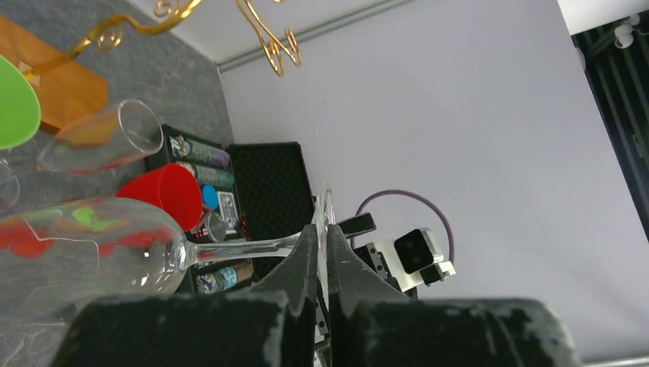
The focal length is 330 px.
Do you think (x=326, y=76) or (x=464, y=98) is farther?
(x=326, y=76)

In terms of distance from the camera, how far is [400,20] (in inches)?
36.08

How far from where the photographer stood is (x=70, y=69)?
0.470 m

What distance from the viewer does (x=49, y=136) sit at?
436 millimetres

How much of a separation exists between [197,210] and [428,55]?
74.2 centimetres

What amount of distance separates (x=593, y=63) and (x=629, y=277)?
2196 millimetres

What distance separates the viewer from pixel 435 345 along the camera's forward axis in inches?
1.18

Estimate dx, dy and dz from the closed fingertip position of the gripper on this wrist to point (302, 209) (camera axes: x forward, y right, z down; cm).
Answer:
(73.0, -7.0, 4.9)

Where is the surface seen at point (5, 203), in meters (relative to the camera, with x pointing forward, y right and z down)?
(0.369, -0.365, 0.022)

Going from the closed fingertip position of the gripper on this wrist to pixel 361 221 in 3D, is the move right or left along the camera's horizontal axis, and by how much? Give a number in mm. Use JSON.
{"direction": "right", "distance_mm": 37}

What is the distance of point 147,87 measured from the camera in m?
0.651

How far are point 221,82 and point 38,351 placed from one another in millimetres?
843

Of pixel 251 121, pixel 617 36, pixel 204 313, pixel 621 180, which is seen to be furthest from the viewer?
pixel 617 36

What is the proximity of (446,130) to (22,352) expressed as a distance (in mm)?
883

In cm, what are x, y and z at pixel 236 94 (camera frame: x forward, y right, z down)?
(102.0, -28.8, -27.9)

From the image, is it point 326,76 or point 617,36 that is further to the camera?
point 617,36

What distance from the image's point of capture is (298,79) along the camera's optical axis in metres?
0.977

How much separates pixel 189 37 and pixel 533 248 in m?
1.028

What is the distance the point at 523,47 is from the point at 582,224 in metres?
0.464

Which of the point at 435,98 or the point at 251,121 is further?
the point at 251,121

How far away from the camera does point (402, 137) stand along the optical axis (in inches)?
35.34

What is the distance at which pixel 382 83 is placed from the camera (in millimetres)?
919

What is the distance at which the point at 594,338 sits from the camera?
2.513 feet

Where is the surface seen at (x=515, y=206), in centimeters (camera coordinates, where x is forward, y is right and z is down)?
(82.1, 46.4, 5.4)

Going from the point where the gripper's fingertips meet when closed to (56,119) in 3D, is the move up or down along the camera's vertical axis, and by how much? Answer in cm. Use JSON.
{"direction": "up", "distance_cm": 10.4}

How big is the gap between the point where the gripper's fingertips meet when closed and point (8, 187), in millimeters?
432

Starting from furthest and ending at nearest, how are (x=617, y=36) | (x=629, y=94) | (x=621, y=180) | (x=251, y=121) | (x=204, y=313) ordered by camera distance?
(x=629, y=94) > (x=617, y=36) > (x=251, y=121) > (x=621, y=180) > (x=204, y=313)
